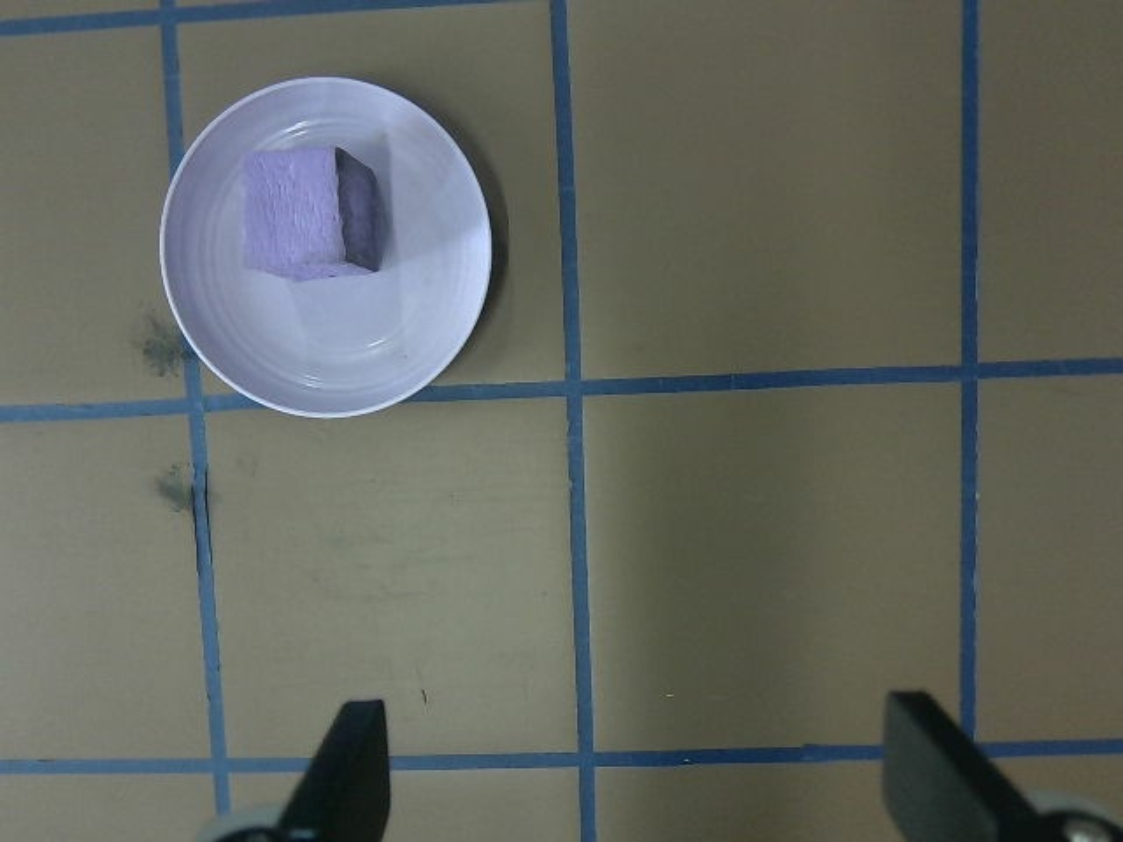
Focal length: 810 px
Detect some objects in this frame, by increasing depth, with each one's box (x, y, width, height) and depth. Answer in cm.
1. purple block: [242, 147, 135, 134], 44.4 cm
2. white plate: [160, 77, 331, 340], 50.7 cm

